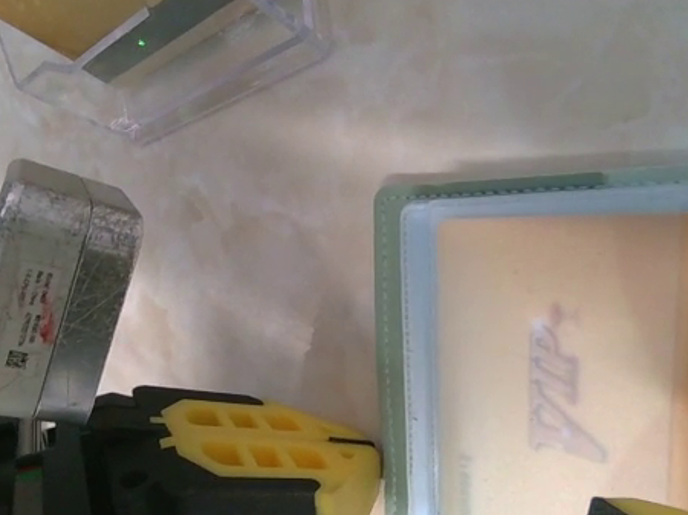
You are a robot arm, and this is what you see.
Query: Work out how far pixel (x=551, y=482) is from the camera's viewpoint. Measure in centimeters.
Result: 14 centimeters.
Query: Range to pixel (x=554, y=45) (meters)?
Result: 0.14 meters from the camera.
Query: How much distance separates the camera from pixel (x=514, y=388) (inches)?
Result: Roughly 6 inches.
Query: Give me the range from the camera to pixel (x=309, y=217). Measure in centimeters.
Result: Its depth is about 18 centimeters.
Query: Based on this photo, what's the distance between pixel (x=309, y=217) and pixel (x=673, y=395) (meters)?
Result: Estimated: 0.11 meters.
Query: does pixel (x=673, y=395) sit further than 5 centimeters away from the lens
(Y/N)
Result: Y
